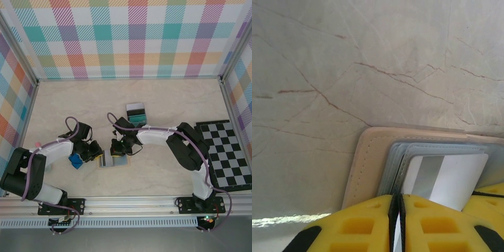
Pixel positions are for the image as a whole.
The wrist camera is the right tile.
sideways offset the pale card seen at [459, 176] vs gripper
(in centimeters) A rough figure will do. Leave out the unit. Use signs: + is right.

+3

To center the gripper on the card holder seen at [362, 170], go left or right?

left

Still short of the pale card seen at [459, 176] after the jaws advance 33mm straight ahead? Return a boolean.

false

